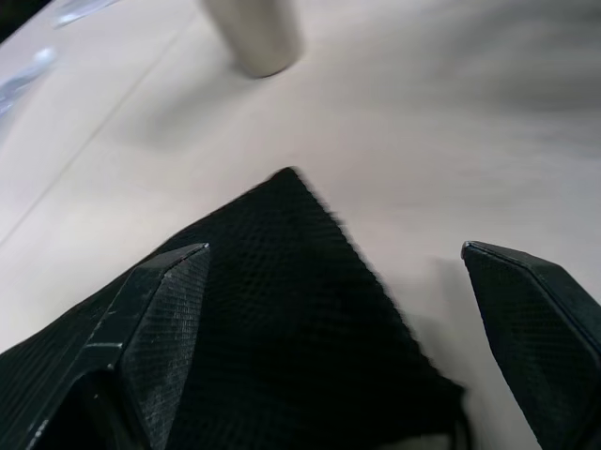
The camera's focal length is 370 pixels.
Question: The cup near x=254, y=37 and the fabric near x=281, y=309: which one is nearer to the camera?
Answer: fabric

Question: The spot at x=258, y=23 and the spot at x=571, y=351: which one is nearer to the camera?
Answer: spot at x=571, y=351

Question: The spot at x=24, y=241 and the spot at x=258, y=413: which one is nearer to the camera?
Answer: spot at x=258, y=413

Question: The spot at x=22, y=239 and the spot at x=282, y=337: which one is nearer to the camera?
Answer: spot at x=282, y=337

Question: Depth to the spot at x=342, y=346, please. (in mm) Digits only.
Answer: 97

